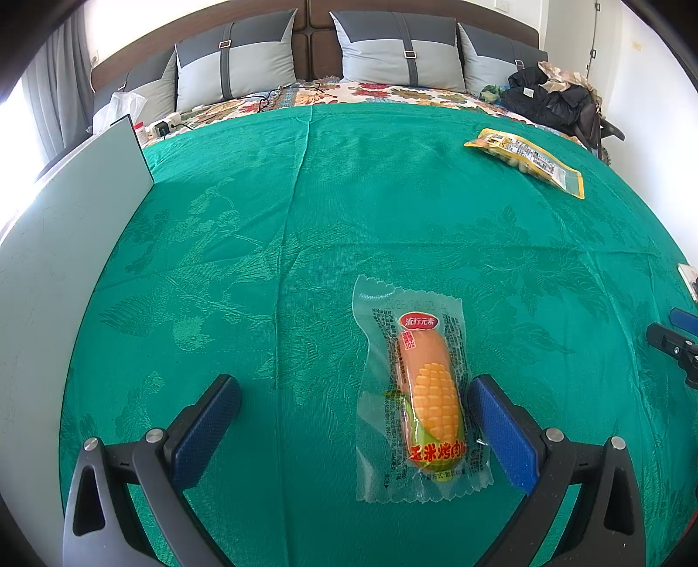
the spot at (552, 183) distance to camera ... 8.4 inches.
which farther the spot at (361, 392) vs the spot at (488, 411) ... The spot at (361, 392).
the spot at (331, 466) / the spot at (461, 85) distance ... 54.1 inches.
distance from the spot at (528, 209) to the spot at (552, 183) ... 3.2 inches.
